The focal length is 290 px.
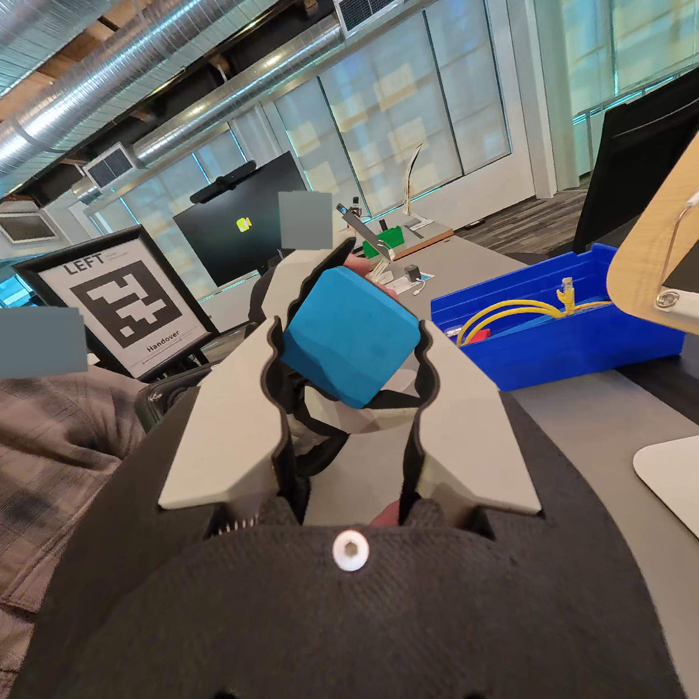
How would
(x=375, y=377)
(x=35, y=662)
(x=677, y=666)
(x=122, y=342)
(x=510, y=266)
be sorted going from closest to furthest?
(x=35, y=662), (x=375, y=377), (x=677, y=666), (x=122, y=342), (x=510, y=266)

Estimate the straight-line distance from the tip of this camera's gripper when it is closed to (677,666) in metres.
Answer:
0.291

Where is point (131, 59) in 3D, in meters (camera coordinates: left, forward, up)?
(1.781, 2.401, 2.371)

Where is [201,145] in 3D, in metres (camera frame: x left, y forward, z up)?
(2.261, 4.469, 3.115)

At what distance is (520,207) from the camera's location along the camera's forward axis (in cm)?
438.3

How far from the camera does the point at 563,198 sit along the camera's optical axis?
3.914m

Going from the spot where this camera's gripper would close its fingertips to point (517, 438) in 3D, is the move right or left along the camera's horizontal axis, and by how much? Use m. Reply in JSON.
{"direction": "right", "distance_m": 0.042}

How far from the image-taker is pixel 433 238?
1.759 metres

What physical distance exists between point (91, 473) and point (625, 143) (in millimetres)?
1314

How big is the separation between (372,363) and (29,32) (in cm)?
339.1

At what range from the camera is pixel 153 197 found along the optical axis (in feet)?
15.763

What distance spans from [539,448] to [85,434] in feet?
1.268

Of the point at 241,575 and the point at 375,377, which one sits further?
the point at 375,377

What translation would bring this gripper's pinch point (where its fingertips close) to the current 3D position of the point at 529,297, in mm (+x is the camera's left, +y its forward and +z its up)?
(-329, 386, 81)

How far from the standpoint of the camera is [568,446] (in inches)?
12.74

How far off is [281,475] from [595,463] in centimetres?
35.8

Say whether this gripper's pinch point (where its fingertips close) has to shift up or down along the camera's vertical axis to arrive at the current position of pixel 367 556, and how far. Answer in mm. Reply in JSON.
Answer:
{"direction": "down", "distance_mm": 50}

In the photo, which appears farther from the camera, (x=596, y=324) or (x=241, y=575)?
(x=596, y=324)

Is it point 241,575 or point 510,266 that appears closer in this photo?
point 241,575

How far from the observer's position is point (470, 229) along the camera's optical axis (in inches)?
177.97

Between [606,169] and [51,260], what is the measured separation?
54.30 inches

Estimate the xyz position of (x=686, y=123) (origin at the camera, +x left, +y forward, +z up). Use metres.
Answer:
(-0.968, 0.842, 0.648)

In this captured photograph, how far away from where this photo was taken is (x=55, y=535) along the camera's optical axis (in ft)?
0.828

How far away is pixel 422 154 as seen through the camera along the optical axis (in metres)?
4.418

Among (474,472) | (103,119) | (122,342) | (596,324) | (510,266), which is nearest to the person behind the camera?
(474,472)

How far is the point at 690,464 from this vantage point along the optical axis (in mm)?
259

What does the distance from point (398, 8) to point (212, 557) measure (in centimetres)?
495.1
